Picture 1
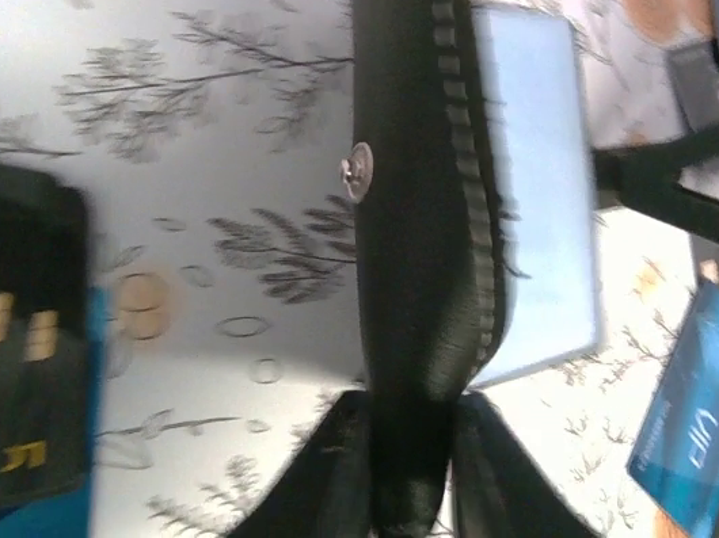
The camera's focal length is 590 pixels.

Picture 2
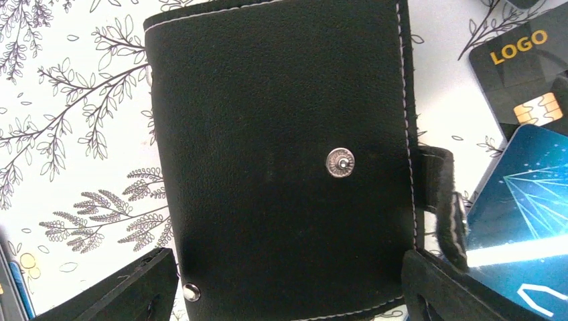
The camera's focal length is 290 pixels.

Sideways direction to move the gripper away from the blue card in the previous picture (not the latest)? left
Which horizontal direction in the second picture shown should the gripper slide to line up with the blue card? right
